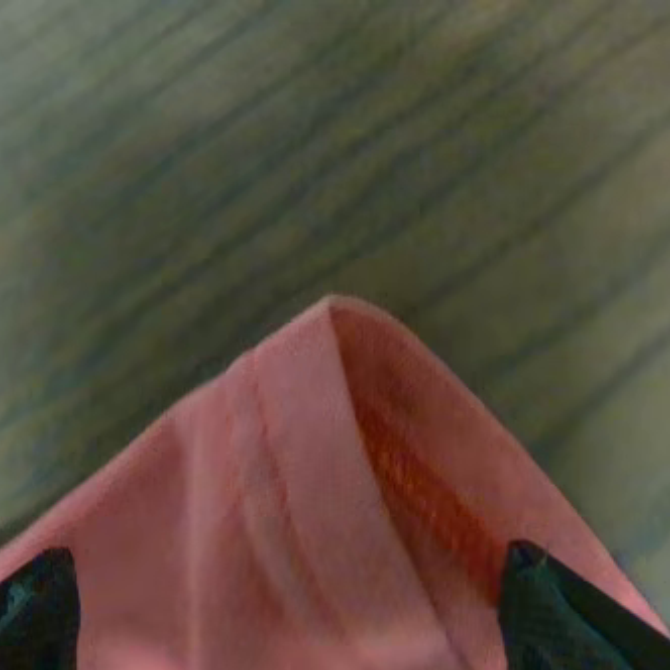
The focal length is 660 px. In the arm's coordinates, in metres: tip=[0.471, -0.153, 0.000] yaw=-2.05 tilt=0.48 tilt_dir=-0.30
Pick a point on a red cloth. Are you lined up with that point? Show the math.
Red cloth: at (287, 533)
Where the gripper would land: (288, 585)
Error right in the picture ≈ -0.001 m
Error up in the picture ≈ 0.008 m
Picture right, in the arm's axes = (cos(yaw), sin(yaw)) = (cos(-2.05), sin(-2.05)) = (-0.461, -0.887)
Picture up, in the arm's axes = (-sin(yaw), cos(yaw)) = (0.887, -0.461)
Move = error right * picture right + error up * picture up = -0.001 * (-0.461, -0.887) + 0.008 * (0.887, -0.461) = (0.008, -0.003) m
Target = tip + move = (0.471, -0.153) + (0.008, -0.003) = (0.479, -0.156) m
Distance to move = sqrt(0.008^2 + (-0.003)^2) = 0.009 m
Lined up (within 0.02 m)? 0.009 < 0.02, so yes
